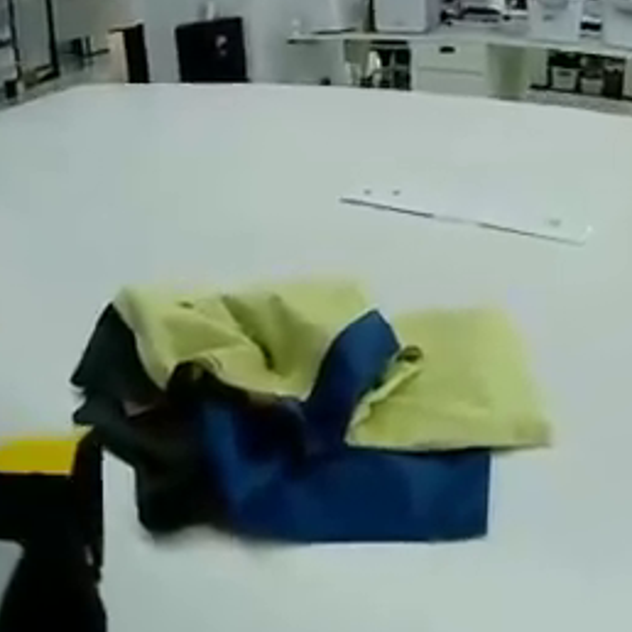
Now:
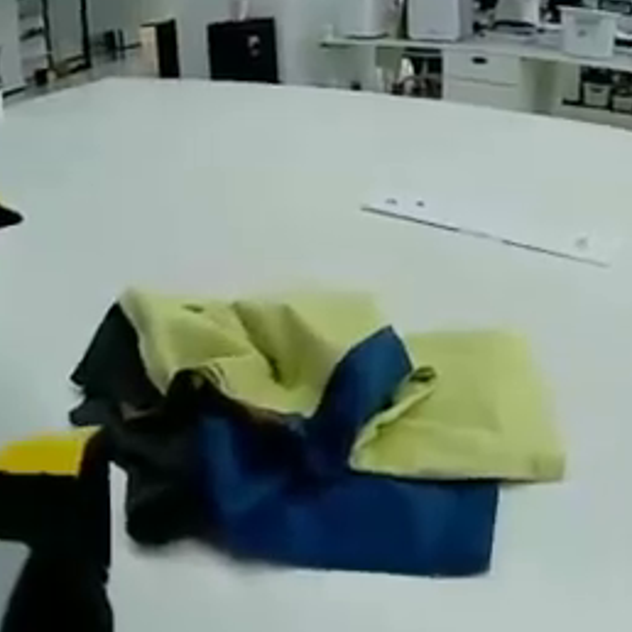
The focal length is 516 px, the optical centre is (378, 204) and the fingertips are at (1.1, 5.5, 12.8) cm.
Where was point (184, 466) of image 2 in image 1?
[190, 454]
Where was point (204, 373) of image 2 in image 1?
[202, 363]
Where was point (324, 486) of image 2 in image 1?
[323, 463]
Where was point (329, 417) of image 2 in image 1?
[324, 398]
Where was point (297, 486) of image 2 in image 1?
[297, 465]
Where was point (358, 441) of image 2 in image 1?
[353, 419]
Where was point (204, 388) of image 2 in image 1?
[203, 377]
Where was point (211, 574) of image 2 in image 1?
[220, 554]
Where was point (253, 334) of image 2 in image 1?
[244, 325]
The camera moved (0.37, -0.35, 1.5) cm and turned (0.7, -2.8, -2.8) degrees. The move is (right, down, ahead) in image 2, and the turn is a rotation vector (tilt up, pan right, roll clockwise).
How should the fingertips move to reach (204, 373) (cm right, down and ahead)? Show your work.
Match in image 1: (202, 363)
Lens distortion: too large to triangulate
Depth ≈ 27.8 cm
Right of the camera ≈ -10.1 cm
Down from the camera ≈ 9.9 cm
Offset = (right, down, depth) − fingertips = (-10.1, 9.9, 27.8) − (1.1, 5.5, 12.8) = (-11.2, 4.4, 15.0) cm
Between the fingers? no
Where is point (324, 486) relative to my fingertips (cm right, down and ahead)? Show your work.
Match in image 1: (323, 463)
Lens distortion: too large to triangulate
Depth ≈ 24.6 cm
Right of the camera ≈ -2.9 cm
Down from the camera ≈ 15.1 cm
Offset = (right, down, depth) − fingertips = (-2.9, 15.1, 24.6) − (1.1, 5.5, 12.8) = (-4.0, 9.6, 11.8) cm
Between the fingers? no
